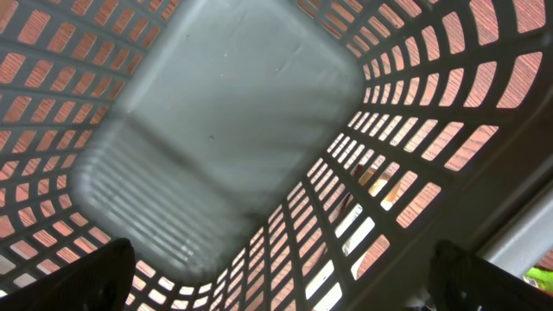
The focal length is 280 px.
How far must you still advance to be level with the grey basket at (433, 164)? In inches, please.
2.5

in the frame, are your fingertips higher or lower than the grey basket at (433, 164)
lower

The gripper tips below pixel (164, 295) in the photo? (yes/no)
no

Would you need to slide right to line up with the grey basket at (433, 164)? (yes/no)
yes

